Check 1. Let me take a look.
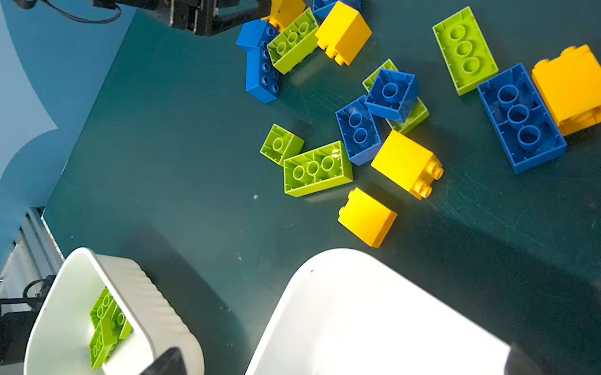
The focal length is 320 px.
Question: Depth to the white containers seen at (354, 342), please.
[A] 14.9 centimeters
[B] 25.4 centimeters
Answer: B

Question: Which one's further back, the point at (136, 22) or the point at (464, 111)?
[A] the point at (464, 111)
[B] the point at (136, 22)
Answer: B

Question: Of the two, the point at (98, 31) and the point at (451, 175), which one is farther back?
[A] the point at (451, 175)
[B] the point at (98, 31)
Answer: B

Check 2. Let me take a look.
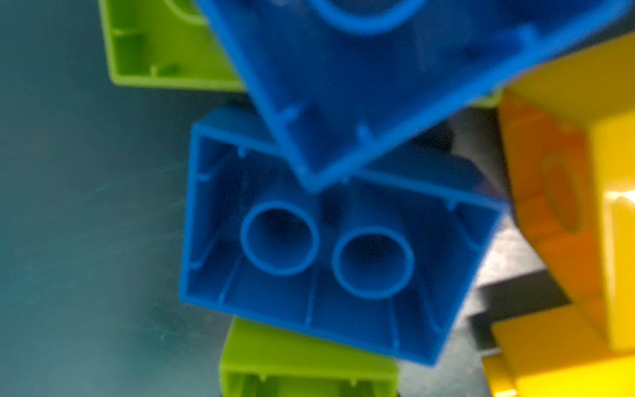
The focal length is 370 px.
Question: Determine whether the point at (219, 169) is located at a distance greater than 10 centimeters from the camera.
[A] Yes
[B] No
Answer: B

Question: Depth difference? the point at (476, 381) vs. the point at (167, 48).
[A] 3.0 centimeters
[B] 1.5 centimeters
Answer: A

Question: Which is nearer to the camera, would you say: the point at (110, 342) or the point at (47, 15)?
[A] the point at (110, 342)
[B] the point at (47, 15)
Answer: B

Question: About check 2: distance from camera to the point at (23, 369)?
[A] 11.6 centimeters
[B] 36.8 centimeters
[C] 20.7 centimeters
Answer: A

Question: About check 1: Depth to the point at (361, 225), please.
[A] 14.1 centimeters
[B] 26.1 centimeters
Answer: B

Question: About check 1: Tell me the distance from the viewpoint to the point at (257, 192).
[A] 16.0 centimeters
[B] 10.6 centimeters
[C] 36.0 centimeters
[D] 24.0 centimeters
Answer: C

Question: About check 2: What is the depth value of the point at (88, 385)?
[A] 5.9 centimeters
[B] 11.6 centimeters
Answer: B

